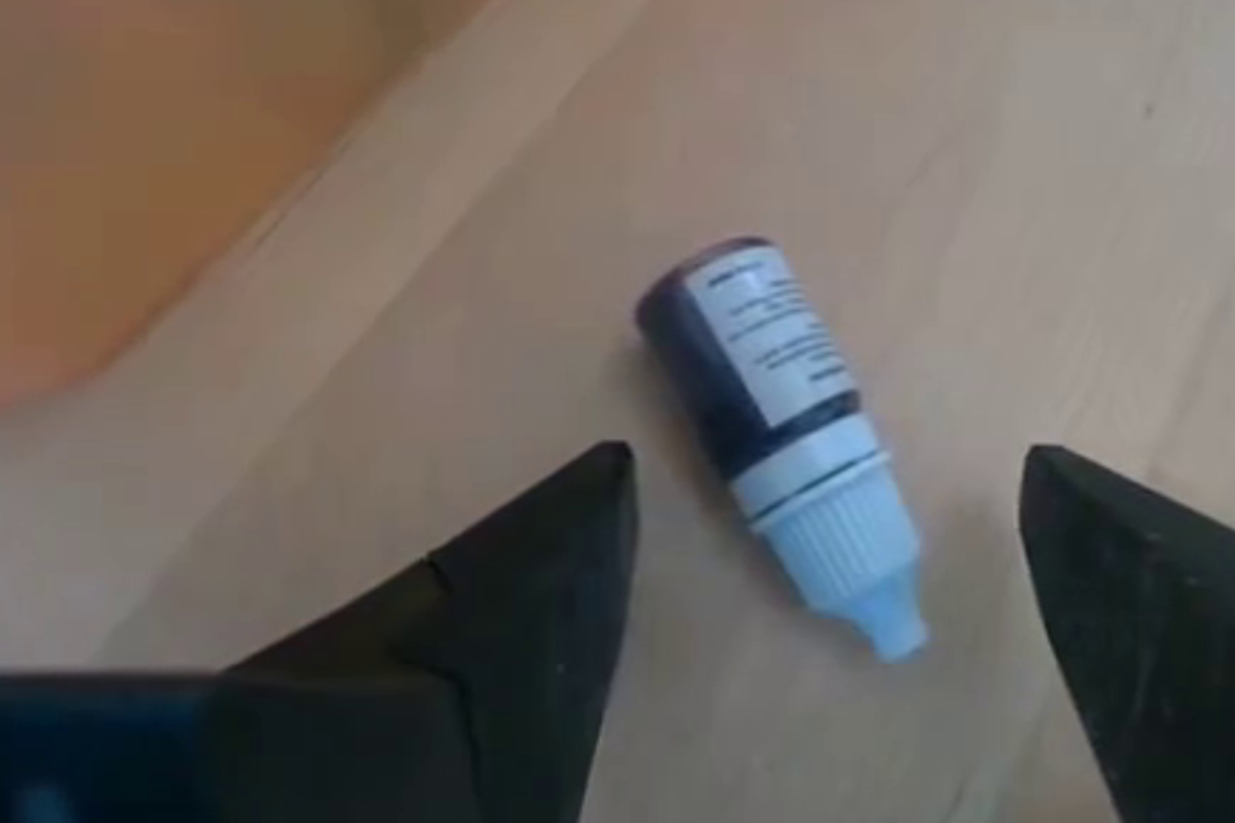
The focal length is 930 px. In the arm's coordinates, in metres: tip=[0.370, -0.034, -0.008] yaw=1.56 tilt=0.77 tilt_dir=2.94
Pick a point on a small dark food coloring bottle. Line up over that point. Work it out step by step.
Small dark food coloring bottle: pixel (782, 427)
Spot straight below the gripper: (828, 513)
Offset right in the image ≈ -0.008 m
Offset up in the image ≈ 0.006 m
Image right, in the arm's axes = (cos(yaw), sin(yaw)) = (cos(1.56), sin(1.56)) = (0.011, 1.000)
Image up, in the arm's axes = (-sin(yaw), cos(yaw)) = (-1.000, 0.011)
Move = offset right × image right + offset up × image up = -0.008 × (0.011, 1.000) + 0.006 × (-1.000, 0.011) = (-0.006, -0.008) m
Goal = tip + move = (0.370, -0.034) + (-0.006, -0.008) = (0.364, -0.042) m
Length of the move = √((-0.006)² + (-0.008)²) = 0.010 m
Lined up already (within 0.02 m)? 0.010 < 0.02, so yes
